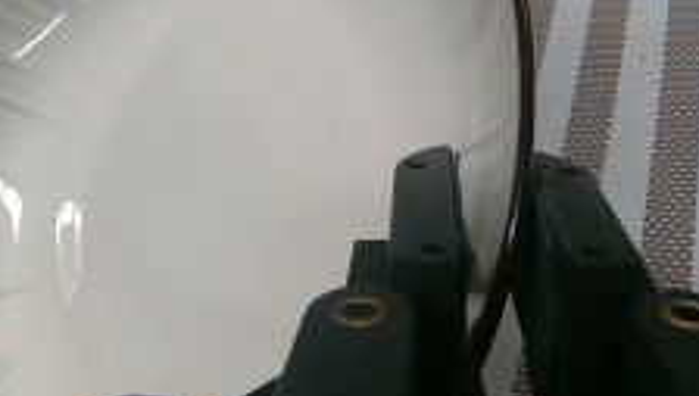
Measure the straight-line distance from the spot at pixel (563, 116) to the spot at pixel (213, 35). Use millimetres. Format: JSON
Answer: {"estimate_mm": 92}
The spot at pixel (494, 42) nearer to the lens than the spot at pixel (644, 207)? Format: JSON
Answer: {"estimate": true}
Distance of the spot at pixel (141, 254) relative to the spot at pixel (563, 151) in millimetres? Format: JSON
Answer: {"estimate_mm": 111}
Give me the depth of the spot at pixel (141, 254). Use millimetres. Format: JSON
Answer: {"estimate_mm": 179}
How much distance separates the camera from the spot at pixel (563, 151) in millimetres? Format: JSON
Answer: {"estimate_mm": 170}
